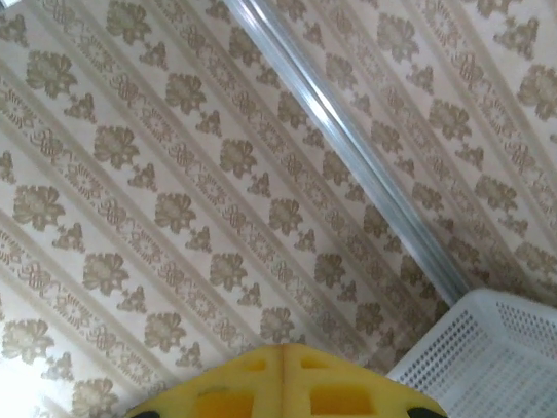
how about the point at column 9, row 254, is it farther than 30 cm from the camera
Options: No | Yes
Yes
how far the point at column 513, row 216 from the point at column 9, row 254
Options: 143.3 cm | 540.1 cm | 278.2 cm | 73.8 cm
73.8 cm
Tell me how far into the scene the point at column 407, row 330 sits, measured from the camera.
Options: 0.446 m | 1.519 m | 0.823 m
0.823 m
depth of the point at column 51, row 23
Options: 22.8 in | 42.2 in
22.8 in
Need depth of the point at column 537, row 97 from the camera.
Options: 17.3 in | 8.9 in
17.3 in
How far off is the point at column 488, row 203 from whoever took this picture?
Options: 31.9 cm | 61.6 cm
61.6 cm
